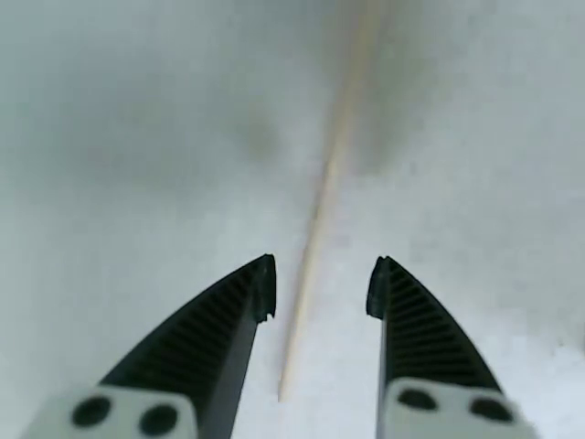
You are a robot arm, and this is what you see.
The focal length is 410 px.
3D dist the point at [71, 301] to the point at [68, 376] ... 42 millimeters
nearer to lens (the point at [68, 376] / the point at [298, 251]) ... the point at [298, 251]
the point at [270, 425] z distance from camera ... 197 millimeters
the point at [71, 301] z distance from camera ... 170 millimeters
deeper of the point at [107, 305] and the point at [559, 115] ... the point at [107, 305]
